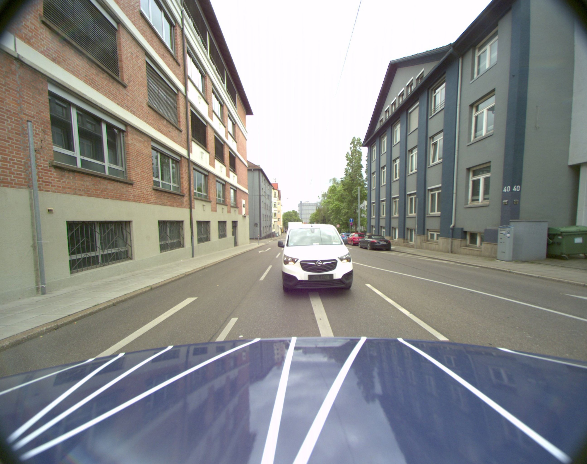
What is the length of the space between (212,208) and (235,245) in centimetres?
776

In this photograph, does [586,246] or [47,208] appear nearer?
[47,208]

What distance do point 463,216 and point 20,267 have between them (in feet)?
61.9

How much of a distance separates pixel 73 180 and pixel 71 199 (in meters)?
0.57

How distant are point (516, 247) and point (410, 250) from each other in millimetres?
7290

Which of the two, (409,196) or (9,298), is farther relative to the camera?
(409,196)

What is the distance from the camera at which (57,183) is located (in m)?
5.66

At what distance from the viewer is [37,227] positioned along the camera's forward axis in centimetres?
511

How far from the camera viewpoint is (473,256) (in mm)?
11904

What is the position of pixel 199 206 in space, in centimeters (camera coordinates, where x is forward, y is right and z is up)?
(1399, -645, 189)

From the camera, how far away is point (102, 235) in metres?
7.20

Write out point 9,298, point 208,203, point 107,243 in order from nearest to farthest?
point 9,298 → point 107,243 → point 208,203

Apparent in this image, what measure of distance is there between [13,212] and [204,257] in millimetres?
9453

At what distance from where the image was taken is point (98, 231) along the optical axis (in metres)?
7.16

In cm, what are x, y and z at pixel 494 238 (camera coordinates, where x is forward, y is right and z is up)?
(1076, 1042, -24)

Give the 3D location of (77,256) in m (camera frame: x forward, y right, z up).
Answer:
(6.22, -6.57, -0.67)

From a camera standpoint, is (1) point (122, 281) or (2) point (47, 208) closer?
(2) point (47, 208)

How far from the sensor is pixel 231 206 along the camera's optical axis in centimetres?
2099

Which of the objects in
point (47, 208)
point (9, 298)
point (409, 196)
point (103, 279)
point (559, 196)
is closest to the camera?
point (9, 298)

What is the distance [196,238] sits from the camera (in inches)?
534

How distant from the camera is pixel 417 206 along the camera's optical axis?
16882mm

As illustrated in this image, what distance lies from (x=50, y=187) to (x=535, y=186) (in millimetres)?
18553

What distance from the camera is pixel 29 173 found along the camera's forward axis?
4.90 metres
